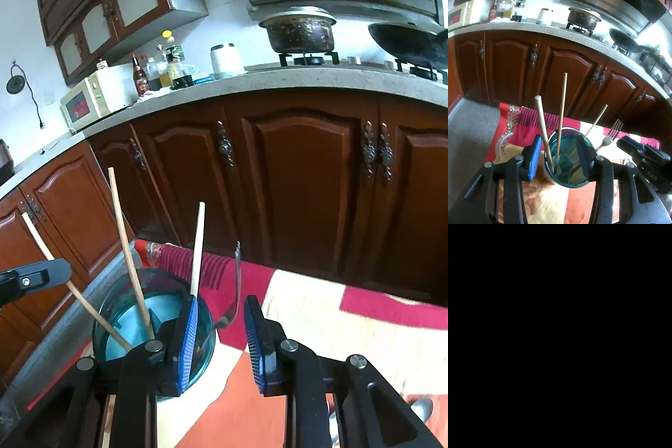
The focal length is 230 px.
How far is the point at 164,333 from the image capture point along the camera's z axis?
0.290ft

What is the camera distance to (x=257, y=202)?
0.733m

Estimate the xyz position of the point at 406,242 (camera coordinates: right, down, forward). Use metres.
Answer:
(0.538, 0.038, 0.514)

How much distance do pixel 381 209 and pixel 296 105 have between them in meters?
0.352

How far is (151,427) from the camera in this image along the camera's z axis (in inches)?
1.65

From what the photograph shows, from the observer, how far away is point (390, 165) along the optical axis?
1.428 ft

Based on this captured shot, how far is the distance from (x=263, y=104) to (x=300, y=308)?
1.587ft

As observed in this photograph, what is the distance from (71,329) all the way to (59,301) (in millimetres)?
179

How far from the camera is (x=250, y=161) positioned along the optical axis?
2.128 feet

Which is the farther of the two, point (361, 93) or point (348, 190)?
point (348, 190)

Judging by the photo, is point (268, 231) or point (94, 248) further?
point (94, 248)

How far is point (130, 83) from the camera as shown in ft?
3.523

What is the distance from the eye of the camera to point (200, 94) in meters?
0.557

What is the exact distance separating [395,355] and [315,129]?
1.627 feet

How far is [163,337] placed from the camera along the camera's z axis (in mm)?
85

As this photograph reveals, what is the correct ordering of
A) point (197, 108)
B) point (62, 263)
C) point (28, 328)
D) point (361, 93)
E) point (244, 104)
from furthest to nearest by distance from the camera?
point (28, 328), point (197, 108), point (244, 104), point (361, 93), point (62, 263)

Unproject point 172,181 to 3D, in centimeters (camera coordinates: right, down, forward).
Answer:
(-19.6, -17.0, 86.6)

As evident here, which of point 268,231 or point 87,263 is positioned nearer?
point 268,231

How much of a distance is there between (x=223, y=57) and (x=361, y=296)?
0.761 metres

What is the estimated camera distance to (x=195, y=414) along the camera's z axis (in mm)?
202

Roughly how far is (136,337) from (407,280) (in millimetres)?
809

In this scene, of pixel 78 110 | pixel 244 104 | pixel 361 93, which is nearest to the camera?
pixel 361 93

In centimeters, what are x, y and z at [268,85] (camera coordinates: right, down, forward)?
(10.7, -32.8, 46.4)
